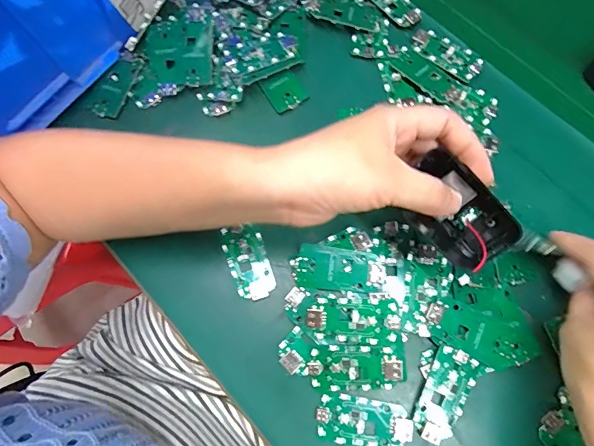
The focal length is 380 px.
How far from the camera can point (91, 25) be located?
0.310 meters

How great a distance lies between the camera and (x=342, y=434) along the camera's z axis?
263 millimetres

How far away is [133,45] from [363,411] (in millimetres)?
355

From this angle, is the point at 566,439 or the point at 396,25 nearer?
the point at 566,439

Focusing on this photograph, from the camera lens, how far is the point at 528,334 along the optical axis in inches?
10.86

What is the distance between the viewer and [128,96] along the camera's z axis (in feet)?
1.097

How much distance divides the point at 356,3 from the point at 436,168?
22.2 centimetres

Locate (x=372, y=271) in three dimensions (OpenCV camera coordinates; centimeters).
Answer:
(5.5, 3.6, 27.8)

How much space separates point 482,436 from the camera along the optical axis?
0.266 metres

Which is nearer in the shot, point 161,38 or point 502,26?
point 161,38

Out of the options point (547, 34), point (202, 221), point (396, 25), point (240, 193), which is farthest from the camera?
point (547, 34)

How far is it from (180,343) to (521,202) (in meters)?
0.325

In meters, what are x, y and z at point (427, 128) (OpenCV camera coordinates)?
(0.075, -0.054, 0.218)

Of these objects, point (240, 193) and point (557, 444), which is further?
point (557, 444)

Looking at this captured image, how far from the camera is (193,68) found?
0.325 meters

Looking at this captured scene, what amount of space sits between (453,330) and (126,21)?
370mm

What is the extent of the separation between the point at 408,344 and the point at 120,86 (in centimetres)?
32.4

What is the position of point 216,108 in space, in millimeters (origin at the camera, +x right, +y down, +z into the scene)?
(-69, -99, 327)

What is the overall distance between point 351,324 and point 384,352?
0.030 m

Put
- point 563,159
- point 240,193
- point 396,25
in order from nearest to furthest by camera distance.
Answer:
1. point 240,193
2. point 563,159
3. point 396,25

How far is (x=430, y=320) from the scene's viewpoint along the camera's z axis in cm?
26.5

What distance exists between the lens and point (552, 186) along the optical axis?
1.000ft

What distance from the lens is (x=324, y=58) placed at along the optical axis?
343 mm
